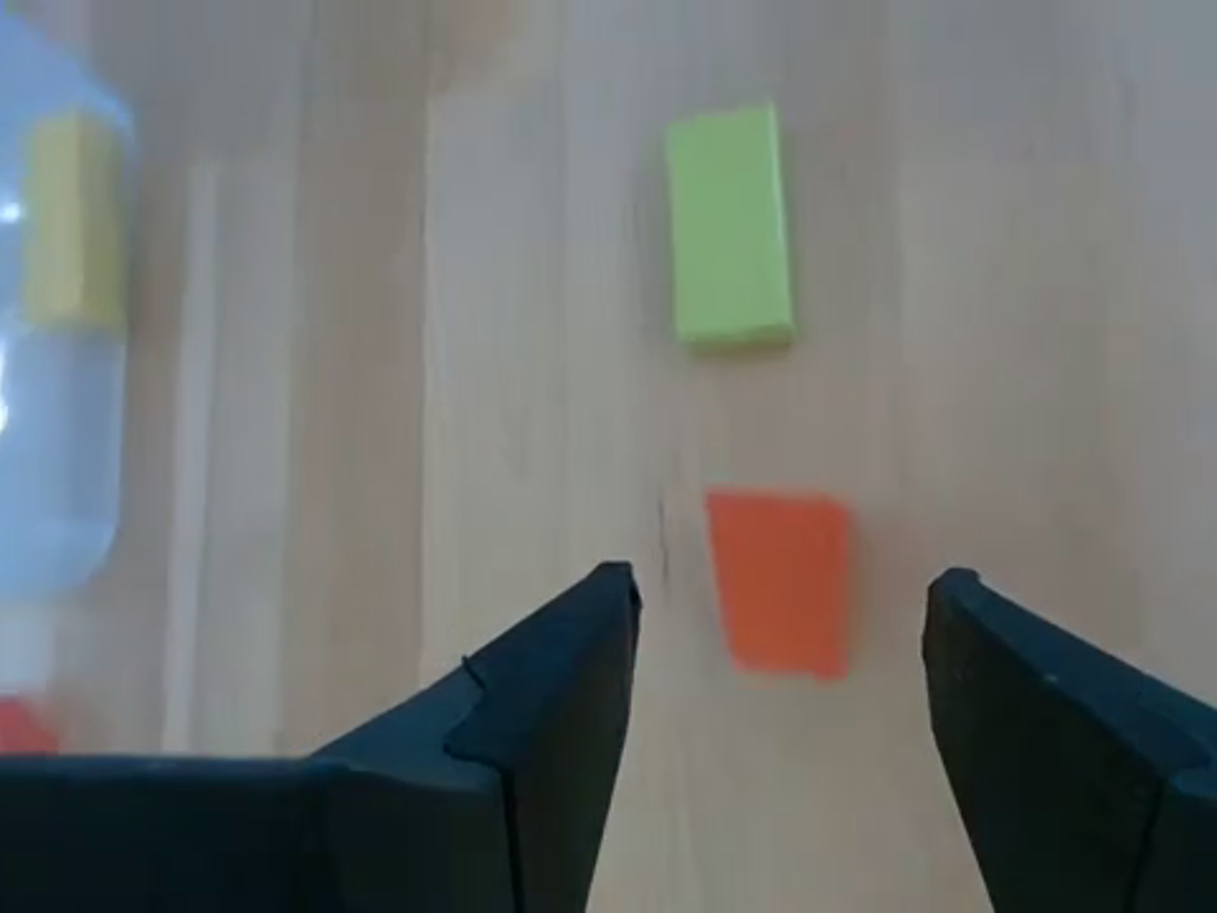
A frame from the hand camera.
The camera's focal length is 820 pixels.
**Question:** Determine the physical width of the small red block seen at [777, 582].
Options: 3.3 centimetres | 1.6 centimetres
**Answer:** 3.3 centimetres

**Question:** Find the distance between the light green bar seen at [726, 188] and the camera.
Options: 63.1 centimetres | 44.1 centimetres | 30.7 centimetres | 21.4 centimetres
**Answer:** 21.4 centimetres

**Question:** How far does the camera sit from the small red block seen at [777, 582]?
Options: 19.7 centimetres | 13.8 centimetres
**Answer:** 19.7 centimetres

